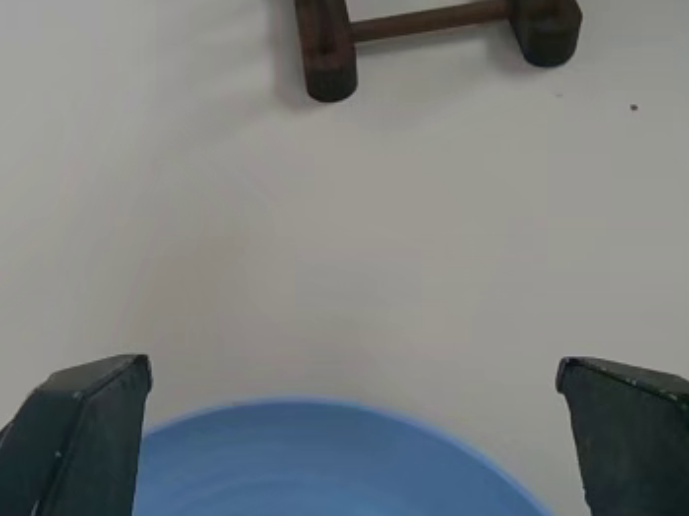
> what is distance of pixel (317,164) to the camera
30.9 centimetres from the camera.
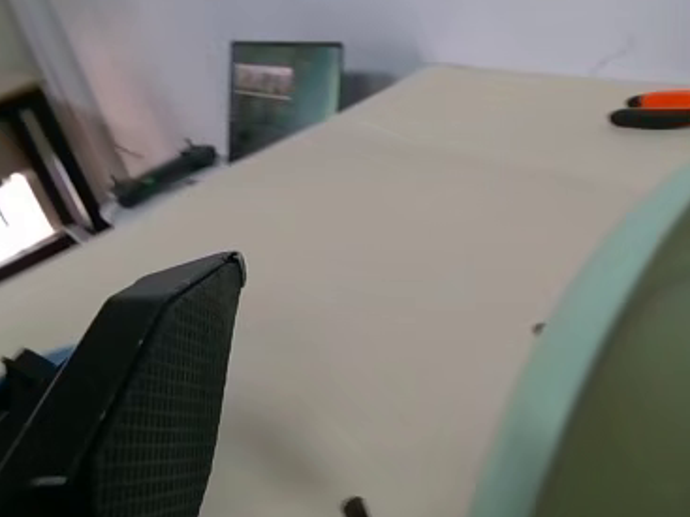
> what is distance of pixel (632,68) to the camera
66.0 centimetres from the camera.
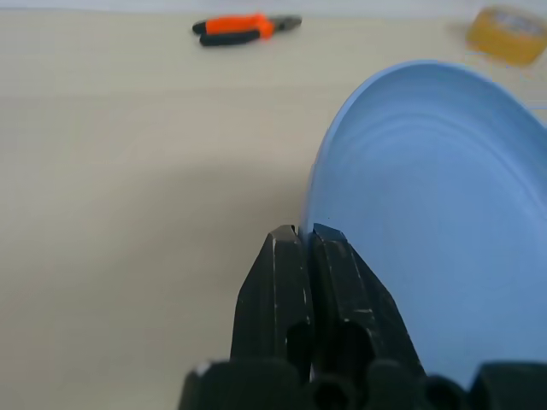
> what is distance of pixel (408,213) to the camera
14.5 centimetres from the camera.
